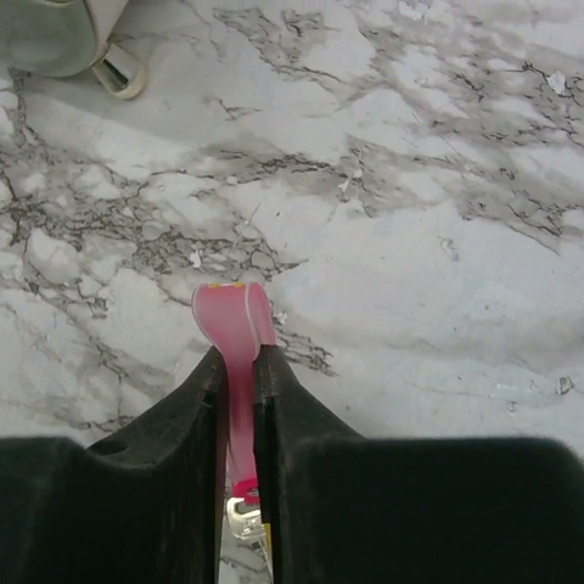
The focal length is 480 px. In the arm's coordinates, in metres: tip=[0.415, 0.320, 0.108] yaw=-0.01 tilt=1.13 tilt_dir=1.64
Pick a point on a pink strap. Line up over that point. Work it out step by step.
Pink strap: at (231, 313)
Where the gripper would land: (243, 353)
Offset right in the picture ≈ 0.003 m
Offset up in the picture ≈ 0.007 m
Picture right, in the arm's axes = (cos(yaw), sin(yaw)) = (cos(-0.01), sin(-0.01)) = (1.000, -0.010)
Picture up, in the arm's axes = (-sin(yaw), cos(yaw)) = (0.010, 1.000)
Move = offset right * picture right + offset up * picture up = 0.003 * (1.000, -0.010) + 0.007 * (0.010, 1.000) = (0.003, 0.007) m
Goal = tip + move = (0.415, 0.320) + (0.003, 0.007) = (0.418, 0.327) m
Distance to move = sqrt(0.003^2 + 0.007^2) = 0.008 m
Lined up already (within 0.02 m)? 0.008 < 0.02, so yes
